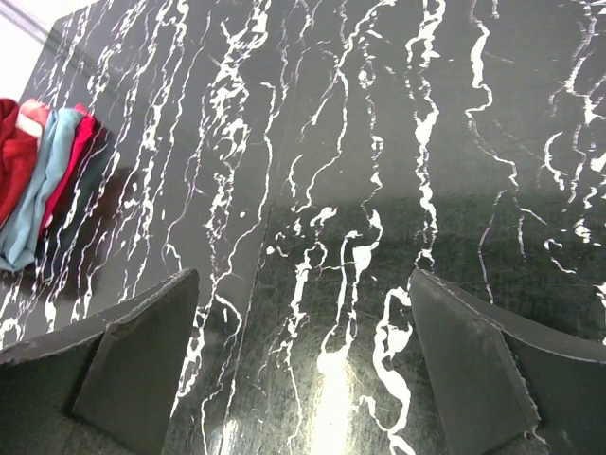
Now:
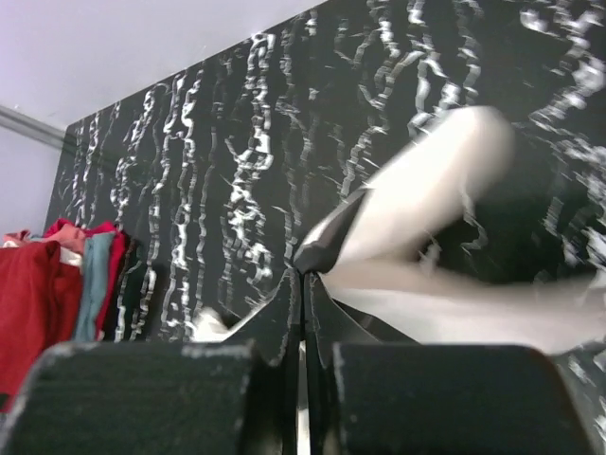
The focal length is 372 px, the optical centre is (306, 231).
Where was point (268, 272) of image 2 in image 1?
[243, 147]
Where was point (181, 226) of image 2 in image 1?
[158, 107]
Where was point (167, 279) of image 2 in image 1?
[132, 161]
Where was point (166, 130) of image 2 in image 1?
[159, 17]
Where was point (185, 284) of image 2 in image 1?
[150, 164]
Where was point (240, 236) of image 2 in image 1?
[220, 114]
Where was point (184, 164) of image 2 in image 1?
[172, 48]
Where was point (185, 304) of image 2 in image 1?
[146, 184]
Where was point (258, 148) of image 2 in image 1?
[254, 28]
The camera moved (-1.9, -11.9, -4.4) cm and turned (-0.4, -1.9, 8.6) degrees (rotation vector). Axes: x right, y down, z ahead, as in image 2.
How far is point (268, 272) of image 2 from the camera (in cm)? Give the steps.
In image 1: (243, 147)
Lens distortion: small
Corrected for the turn = (243, 147) rotated by (0.4, 1.9, -8.6) degrees = (244, 154)
Parallax in y = 154 - 272 = -118 px
Pixels from centre = 154 - 231 = -77 px
Depth = (focal length * move down - pixels from centre * move ahead) / parallax = (372 * (-11.9) - (-77) * (-4.4)) / (-118) = (-4426.8 - 338.8) / (-118) = -4765.6 / (-118) = 40.4 cm
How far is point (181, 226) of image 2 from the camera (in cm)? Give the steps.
In image 1: (158, 107)
Lens distortion: small
Corrected for the turn = (158, 107) rotated by (0.4, 1.9, -8.6) degrees = (155, 128)
Parallax in y = 128 - 226 = -98 px
Pixels from centre = 128 - 231 = -103 px
Depth = (focal length * move down - pixels from centre * move ahead) / parallax = (372 * (-11.9) - (-103) * (-4.4)) / (-98) = (-4426.8 - 453.2) / (-98) = -4880 / (-98) = 49.8 cm
